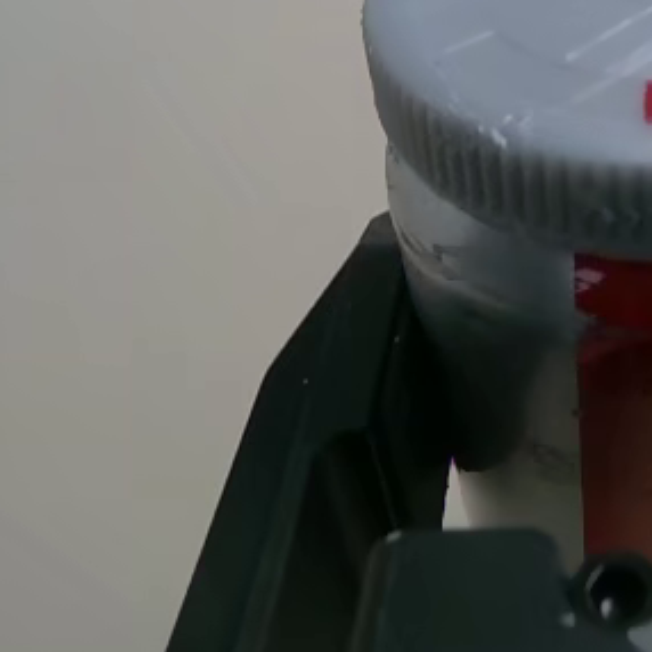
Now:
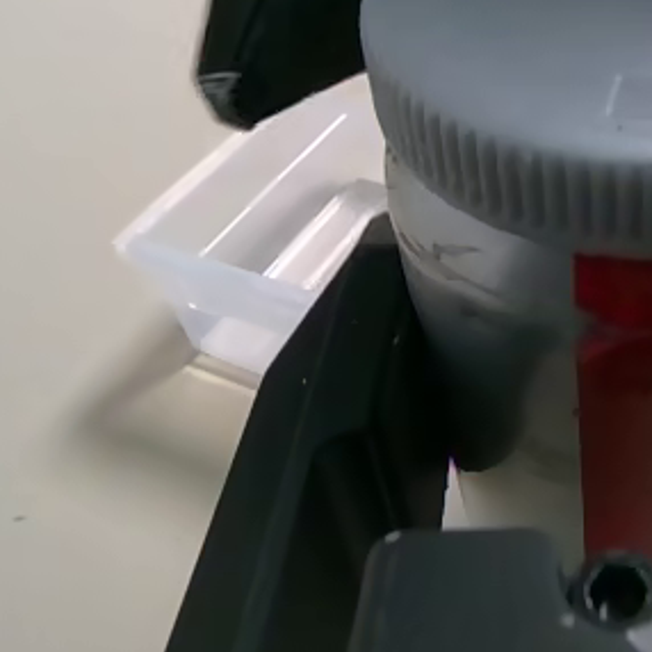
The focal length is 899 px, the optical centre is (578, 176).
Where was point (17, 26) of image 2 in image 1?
out of view
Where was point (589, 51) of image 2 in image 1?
moved
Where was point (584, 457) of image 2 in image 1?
on the gripper
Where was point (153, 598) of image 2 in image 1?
hidden
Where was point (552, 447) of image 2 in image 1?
on the gripper
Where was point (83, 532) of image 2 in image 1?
hidden
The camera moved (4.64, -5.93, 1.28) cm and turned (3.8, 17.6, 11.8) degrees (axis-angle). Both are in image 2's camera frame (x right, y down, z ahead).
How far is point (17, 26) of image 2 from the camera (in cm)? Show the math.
In image 1: out of view, so can't triangulate
Estimated depth ≈ 41.4 cm
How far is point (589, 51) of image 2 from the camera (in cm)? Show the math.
In image 1: it moved, so can't triangulate
Estimated depth ≈ 7.2 cm
